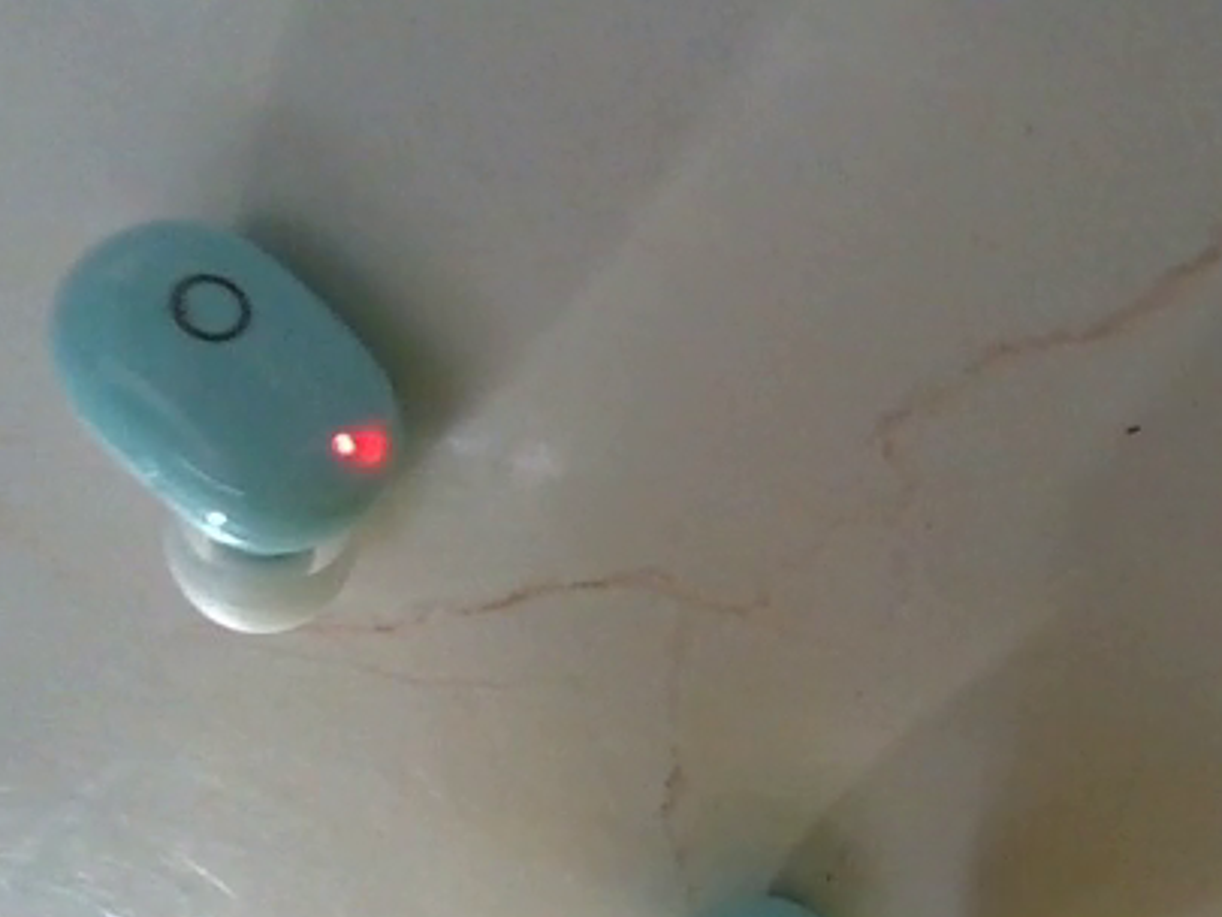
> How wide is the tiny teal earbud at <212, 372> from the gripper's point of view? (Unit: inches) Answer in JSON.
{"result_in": 0.6}
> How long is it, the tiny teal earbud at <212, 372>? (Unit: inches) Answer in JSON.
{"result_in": 1.0}
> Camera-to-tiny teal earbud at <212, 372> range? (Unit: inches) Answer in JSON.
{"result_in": 2.6}
